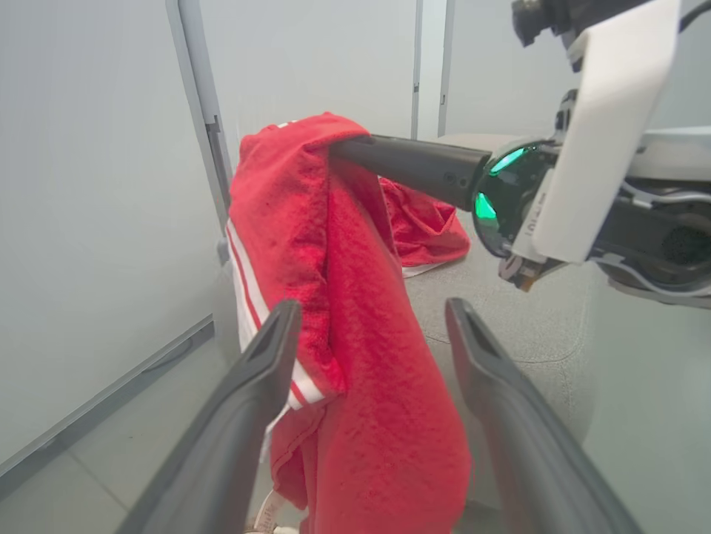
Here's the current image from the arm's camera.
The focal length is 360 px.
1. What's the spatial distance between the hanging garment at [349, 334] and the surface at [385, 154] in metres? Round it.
approx. 0.09 m
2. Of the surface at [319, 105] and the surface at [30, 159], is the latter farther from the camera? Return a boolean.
false
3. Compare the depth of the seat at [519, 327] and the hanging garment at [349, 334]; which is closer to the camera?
the hanging garment
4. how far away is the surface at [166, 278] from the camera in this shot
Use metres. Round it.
approx. 0.78 m
